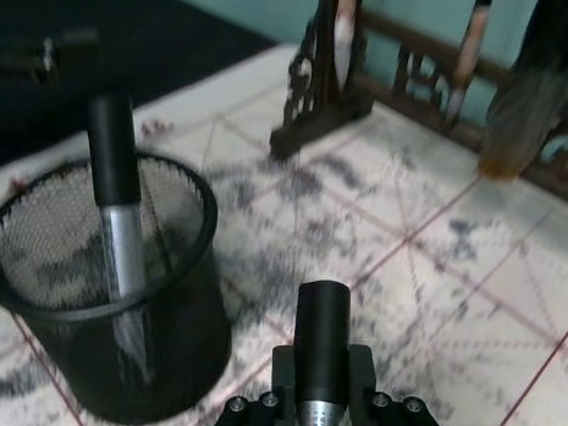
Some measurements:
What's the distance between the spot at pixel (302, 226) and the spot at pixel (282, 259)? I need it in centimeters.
2.7 centimeters
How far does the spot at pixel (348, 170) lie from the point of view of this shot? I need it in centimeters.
31.8 centimeters
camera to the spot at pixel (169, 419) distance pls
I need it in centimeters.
21.4 centimeters
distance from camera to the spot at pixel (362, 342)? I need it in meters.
0.236 meters
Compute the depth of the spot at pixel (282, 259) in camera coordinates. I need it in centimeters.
27.1 centimeters
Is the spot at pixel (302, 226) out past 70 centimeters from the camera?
No
